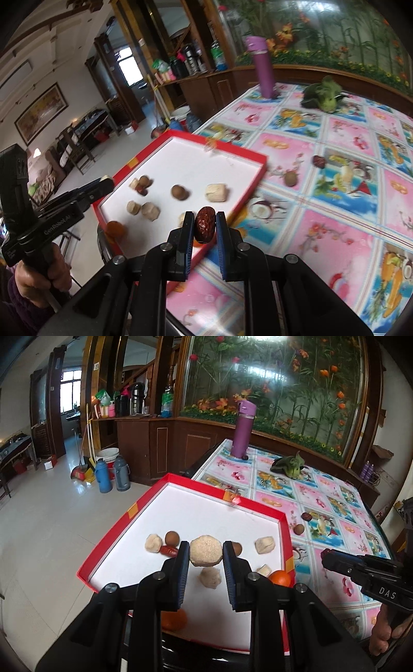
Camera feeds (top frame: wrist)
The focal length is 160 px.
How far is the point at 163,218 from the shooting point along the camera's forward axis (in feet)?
0.780

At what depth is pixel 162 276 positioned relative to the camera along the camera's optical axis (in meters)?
0.059

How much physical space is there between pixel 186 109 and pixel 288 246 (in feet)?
6.370

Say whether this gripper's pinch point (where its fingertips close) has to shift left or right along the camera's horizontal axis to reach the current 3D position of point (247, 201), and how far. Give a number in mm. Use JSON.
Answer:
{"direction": "right", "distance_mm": 62}

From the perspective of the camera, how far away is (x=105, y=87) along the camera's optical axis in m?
3.399

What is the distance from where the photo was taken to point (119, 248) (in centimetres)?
20.9

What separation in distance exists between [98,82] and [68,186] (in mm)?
3065

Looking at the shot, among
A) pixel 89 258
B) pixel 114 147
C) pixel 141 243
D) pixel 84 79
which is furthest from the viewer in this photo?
pixel 84 79

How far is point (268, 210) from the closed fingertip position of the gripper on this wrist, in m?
0.116

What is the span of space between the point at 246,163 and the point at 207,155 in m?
0.084

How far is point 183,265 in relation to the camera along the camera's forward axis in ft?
0.225

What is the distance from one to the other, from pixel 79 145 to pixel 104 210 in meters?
3.269

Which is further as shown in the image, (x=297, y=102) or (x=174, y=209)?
(x=297, y=102)

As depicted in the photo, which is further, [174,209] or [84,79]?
[84,79]

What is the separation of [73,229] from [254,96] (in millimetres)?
2360

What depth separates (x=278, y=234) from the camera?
175 mm

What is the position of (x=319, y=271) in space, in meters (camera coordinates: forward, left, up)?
(0.120, -0.130, -0.110)

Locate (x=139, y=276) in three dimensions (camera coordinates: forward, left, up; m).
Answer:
(0.064, 0.033, -0.051)

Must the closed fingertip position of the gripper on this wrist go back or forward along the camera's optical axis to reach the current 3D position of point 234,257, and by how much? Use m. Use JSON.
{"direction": "back", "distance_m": 0.055}

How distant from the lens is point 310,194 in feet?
0.639

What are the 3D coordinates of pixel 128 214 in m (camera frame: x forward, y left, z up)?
(0.262, 0.139, -0.073)

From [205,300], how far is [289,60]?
1.456 m

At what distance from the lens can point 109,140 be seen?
335.0 cm

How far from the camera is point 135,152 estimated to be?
2268 millimetres

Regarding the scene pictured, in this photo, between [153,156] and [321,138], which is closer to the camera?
[321,138]

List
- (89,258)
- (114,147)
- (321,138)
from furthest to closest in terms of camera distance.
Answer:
1. (114,147)
2. (89,258)
3. (321,138)

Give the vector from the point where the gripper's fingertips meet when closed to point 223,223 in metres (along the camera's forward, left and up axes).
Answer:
(-0.026, -0.011, 0.003)
